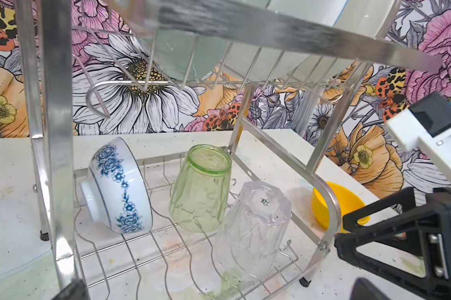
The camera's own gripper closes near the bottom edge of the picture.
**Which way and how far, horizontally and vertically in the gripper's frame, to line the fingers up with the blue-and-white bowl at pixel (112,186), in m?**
0.113 m to the left, then 0.079 m down

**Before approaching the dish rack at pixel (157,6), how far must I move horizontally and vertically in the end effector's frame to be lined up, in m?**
0.017 m to the left, then 0.087 m up

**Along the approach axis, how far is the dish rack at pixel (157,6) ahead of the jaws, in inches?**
0.9 in

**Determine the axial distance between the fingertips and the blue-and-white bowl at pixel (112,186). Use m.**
0.178 m

